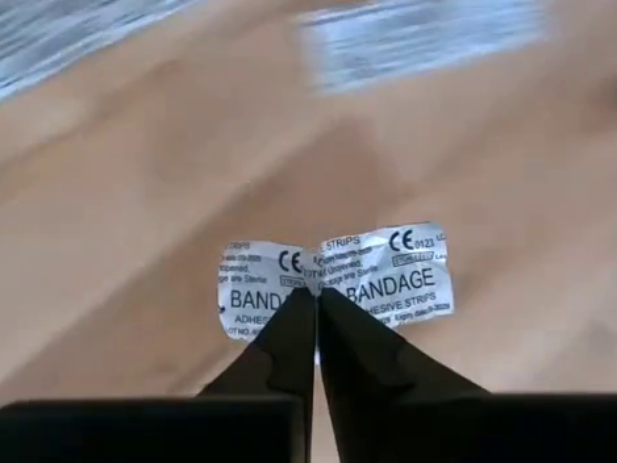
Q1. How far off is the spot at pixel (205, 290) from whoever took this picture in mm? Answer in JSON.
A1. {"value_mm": 148}

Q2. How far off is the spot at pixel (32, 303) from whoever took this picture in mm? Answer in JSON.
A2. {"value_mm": 133}

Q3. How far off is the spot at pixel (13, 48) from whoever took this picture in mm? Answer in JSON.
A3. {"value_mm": 125}

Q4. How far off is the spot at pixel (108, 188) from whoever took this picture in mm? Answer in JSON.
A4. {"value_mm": 137}

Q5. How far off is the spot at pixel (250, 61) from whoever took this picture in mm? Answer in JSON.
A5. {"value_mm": 145}

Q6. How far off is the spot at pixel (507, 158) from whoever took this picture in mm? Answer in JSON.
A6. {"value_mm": 174}

